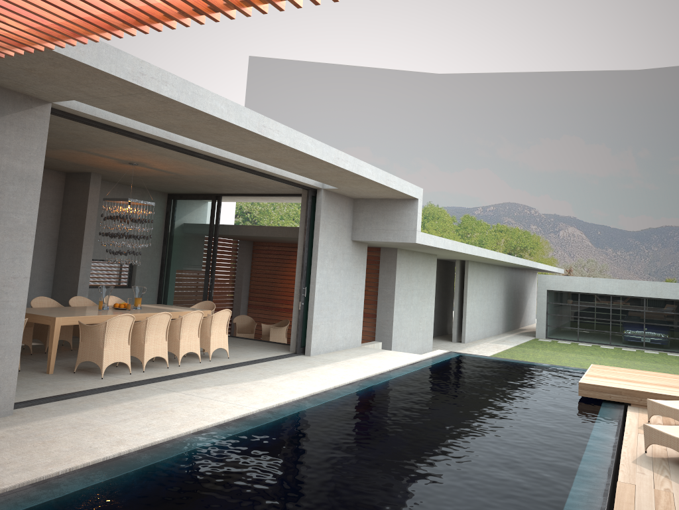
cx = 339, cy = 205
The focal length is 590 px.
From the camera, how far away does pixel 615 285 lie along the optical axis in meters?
24.5

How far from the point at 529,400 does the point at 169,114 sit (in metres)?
6.41

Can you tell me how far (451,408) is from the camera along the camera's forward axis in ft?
25.4

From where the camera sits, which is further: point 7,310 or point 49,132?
point 49,132

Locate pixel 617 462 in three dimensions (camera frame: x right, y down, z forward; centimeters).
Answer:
(310, 286, 654)

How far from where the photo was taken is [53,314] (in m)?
8.34

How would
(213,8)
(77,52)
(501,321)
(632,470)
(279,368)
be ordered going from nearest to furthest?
(213,8)
(77,52)
(632,470)
(279,368)
(501,321)

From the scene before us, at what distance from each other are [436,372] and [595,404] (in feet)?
9.15

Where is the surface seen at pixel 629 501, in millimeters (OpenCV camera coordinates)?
(2351, 2395, 4750)

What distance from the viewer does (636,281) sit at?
24135 mm

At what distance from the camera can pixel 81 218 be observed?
457 inches

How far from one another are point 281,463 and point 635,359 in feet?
61.2

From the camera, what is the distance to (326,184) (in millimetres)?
11623

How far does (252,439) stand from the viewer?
5.76 meters

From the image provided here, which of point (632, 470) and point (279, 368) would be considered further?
point (279, 368)

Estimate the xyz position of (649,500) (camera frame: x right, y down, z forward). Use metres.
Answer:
(2.55, 2.42, 4.81)

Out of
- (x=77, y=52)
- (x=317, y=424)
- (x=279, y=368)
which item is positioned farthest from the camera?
(x=279, y=368)

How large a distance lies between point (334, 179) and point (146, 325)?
3945mm

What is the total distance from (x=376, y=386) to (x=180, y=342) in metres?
3.14

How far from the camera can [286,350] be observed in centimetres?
1161

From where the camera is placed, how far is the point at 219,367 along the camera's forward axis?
926 centimetres

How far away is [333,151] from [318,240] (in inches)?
121
